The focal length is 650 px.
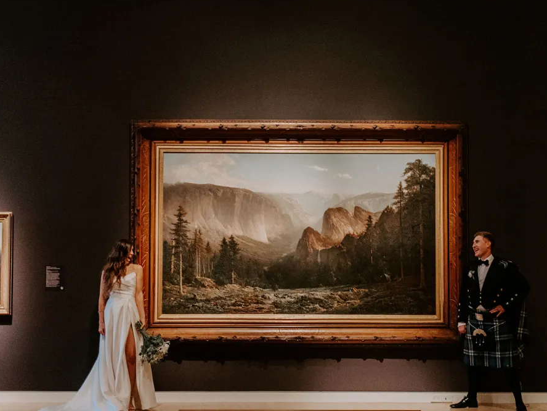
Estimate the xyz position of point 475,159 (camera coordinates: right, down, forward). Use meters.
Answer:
(2.50, -0.57, 8.00)

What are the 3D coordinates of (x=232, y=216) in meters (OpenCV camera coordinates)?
(-0.50, 0.13, 7.98)

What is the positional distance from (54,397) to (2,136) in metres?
3.20

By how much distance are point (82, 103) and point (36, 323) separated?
2725 millimetres

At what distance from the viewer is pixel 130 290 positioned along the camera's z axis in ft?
25.0

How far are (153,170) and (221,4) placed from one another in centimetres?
223

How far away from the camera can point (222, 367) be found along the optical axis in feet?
25.6

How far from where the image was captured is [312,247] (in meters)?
7.92

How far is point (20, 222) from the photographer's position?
316 inches

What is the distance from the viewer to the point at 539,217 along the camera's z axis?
312 inches

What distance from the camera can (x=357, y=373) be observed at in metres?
7.77

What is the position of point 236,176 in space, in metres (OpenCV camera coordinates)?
(-0.45, -0.35, 8.03)

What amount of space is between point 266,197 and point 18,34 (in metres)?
3.66

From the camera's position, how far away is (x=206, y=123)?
7980 mm

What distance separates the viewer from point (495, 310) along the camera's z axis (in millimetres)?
7250

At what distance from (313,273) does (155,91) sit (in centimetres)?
296

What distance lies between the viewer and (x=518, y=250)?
7.89 meters

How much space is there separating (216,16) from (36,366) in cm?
479
